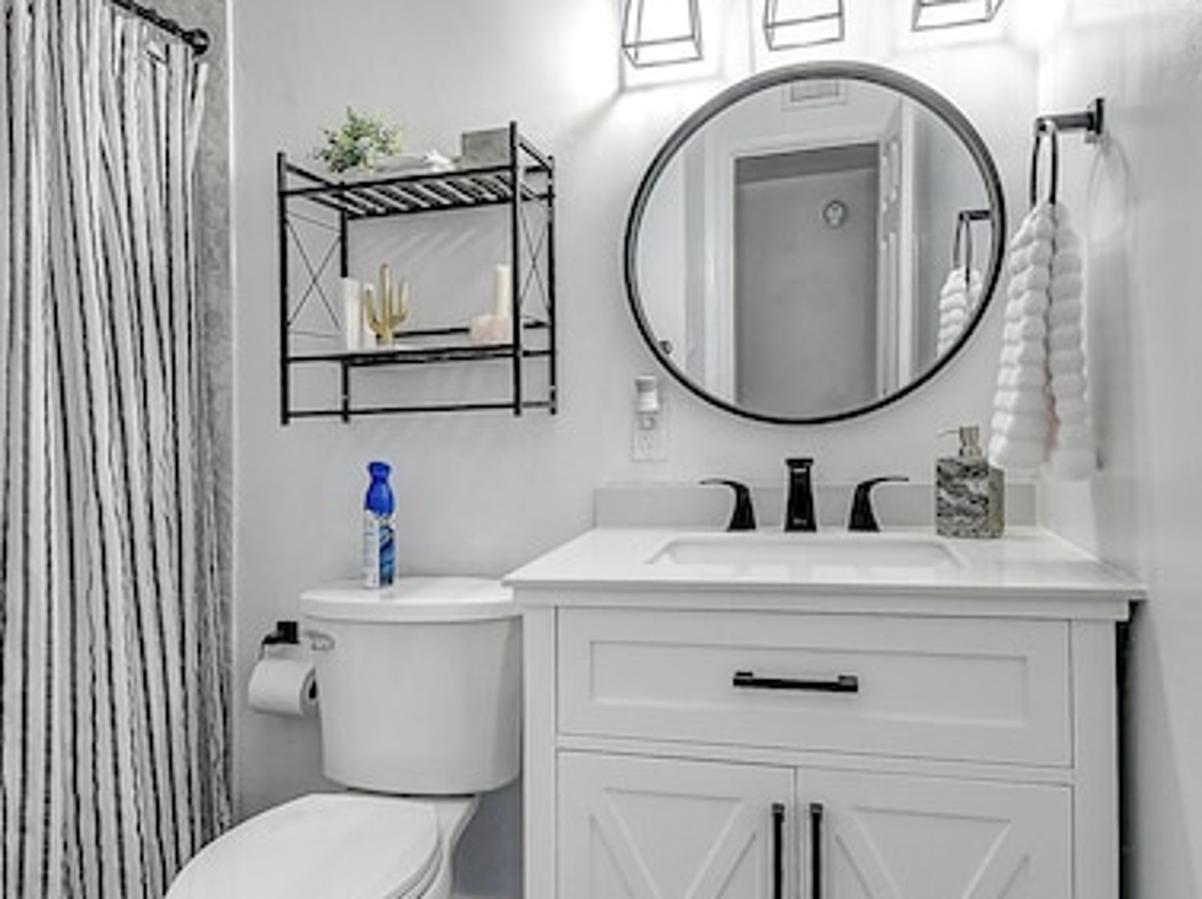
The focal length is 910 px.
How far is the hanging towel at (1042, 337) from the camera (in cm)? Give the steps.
Opposite edges: (1056, 201), (1037, 472)
True size ≈ 38.6 cm
Size in pixels = √((1056 - 1037)² + (472 - 201)²) = 272 px
Depth = focal length × true size / size in pixels = 910 × 38.6 / 272 = 129.1 cm
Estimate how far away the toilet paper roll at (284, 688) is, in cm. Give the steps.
Opposite edges: (246, 684), (315, 684)
True size ≈ 14.2 cm
Size in pixels = 315 - 246 = 69 px
Depth = focal length × true size / size in pixels = 910 × 14.2 / 69 = 187.3 cm
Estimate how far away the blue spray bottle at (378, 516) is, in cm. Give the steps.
Opposite edges: (378, 461), (380, 587)
True size ≈ 25.2 cm
Size in pixels = √((380 - 378)² + (587 - 461)²) = 126 px
Depth = focal length × true size / size in pixels = 910 × 25.2 / 126 = 182.0 cm
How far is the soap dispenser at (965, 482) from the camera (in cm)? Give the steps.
Opposite edges: (969, 425), (969, 539)
True size ≈ 19.9 cm
Size in pixels = 539 - 425 = 114 px
Depth = focal length × true size / size in pixels = 910 × 19.9 / 114 = 158.9 cm
